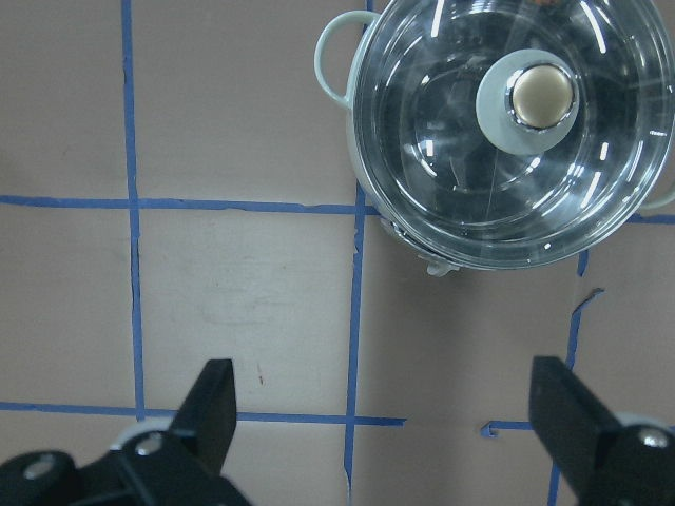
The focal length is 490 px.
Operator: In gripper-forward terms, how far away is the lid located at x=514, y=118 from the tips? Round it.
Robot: 18 cm
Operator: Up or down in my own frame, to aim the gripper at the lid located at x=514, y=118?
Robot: up
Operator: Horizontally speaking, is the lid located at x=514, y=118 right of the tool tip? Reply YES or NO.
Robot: YES
